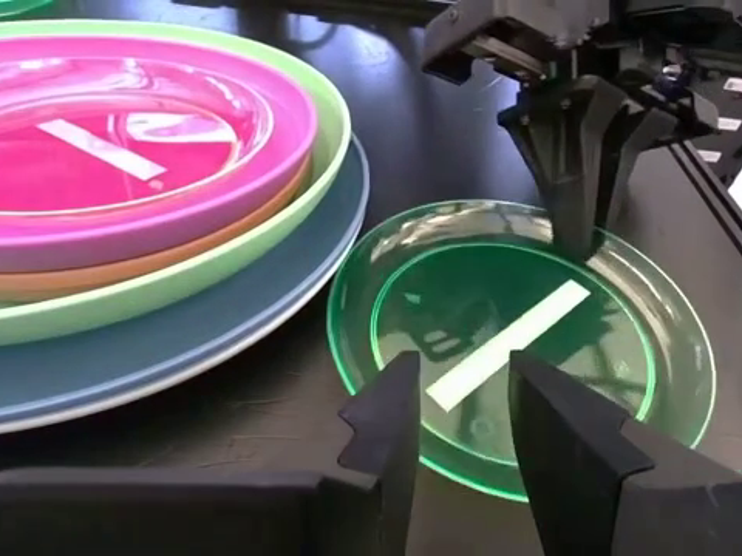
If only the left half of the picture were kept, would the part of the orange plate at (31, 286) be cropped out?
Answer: No.
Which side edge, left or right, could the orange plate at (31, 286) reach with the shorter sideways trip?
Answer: Left.
